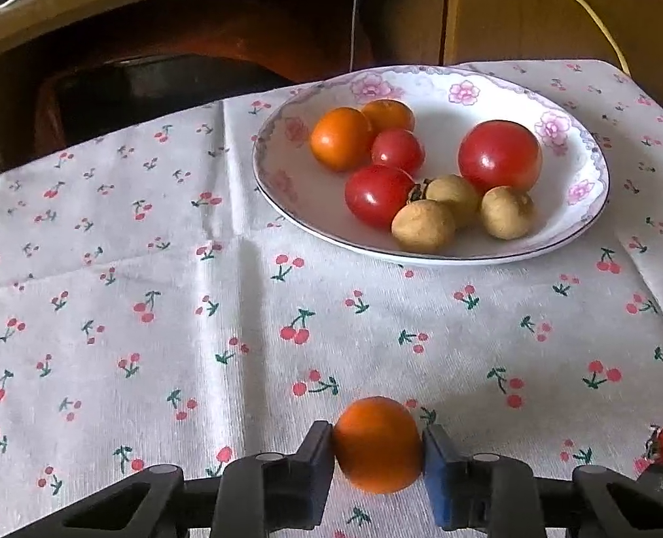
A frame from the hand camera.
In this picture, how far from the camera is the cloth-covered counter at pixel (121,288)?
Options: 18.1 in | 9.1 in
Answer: 9.1 in
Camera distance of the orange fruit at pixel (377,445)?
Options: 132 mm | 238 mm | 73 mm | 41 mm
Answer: 132 mm
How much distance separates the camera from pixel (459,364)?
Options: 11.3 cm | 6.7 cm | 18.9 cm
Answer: 18.9 cm
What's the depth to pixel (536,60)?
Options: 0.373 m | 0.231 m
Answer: 0.373 m
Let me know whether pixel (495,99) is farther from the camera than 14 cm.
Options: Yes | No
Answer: Yes
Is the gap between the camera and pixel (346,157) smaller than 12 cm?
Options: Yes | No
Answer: No
